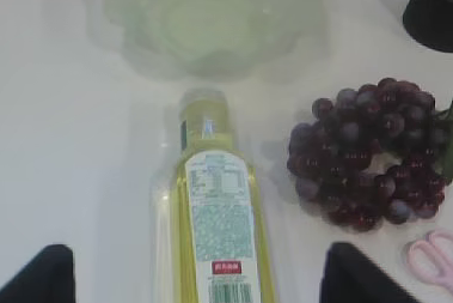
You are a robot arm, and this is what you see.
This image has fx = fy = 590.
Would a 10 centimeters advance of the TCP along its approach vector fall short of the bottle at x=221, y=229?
Yes
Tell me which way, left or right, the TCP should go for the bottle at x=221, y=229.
Right
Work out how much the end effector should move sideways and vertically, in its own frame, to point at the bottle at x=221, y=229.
Right by 1.8 centimeters; down by 12.0 centimeters
